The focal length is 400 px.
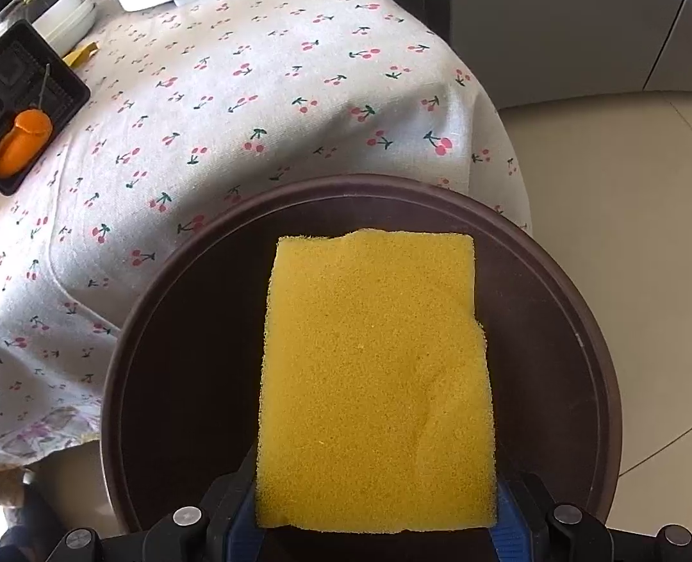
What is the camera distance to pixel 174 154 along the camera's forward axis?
0.20 metres

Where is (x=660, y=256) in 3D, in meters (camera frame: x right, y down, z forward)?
(0.444, -0.053, 0.432)

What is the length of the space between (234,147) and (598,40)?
537 mm

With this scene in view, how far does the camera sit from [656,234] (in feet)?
1.46

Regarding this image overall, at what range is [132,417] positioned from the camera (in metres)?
0.19

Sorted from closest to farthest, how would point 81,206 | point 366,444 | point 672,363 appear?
point 366,444 < point 81,206 < point 672,363

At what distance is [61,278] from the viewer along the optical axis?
0.610 ft

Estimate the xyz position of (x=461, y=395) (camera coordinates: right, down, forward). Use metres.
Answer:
(0.029, 0.028, 0.092)

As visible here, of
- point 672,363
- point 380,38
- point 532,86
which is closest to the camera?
point 380,38

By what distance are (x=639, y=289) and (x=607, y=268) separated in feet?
0.18

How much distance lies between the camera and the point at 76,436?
337 mm

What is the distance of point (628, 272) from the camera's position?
17.04 inches

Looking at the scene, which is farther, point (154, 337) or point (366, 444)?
point (154, 337)

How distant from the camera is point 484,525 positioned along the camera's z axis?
76 mm

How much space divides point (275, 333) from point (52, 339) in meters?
0.21

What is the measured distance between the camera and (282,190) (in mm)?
205

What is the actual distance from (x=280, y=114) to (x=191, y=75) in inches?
4.18

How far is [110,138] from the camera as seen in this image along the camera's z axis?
0.726ft

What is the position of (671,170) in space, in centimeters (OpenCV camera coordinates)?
(53.5, -21.3, 48.0)

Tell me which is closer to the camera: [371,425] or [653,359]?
[371,425]

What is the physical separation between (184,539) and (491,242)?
6.96 inches

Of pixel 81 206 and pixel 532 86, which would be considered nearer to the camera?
pixel 81 206

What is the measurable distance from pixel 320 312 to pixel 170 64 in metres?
0.27
